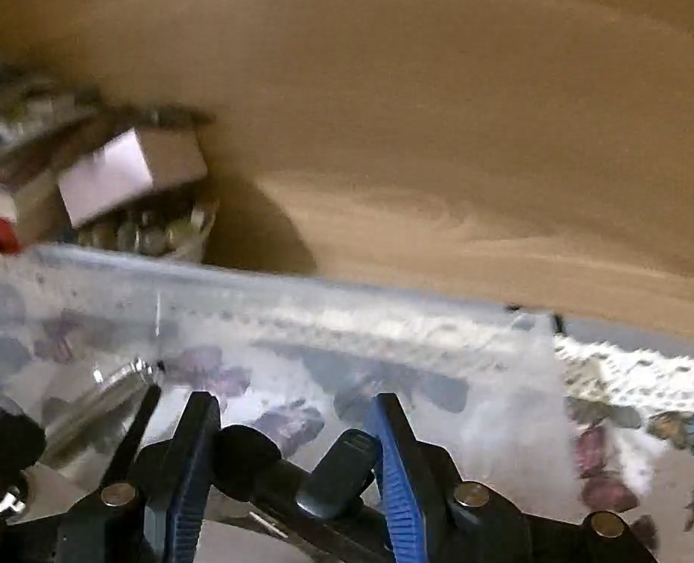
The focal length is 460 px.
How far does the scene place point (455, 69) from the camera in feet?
0.765

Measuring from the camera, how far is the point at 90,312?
0.778 ft

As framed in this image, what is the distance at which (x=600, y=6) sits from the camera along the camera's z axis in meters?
0.190

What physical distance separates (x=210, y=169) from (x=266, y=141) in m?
0.047

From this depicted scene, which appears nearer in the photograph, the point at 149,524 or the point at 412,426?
the point at 149,524

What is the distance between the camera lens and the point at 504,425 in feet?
0.690

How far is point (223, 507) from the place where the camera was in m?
0.168

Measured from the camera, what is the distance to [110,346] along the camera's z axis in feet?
0.733

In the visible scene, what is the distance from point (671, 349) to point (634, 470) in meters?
0.092

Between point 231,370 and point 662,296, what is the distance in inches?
11.68

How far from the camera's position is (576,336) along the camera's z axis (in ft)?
0.830

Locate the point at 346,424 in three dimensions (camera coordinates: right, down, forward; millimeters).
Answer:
(1, 68, 214)

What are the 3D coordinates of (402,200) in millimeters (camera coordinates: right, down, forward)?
(35, -51, 288)

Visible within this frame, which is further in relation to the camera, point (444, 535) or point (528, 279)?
point (528, 279)

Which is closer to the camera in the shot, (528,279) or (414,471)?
(414,471)

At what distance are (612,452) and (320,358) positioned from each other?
16.4 cm

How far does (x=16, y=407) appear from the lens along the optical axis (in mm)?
189

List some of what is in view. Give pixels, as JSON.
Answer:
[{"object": "bin", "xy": [272, 293]}]
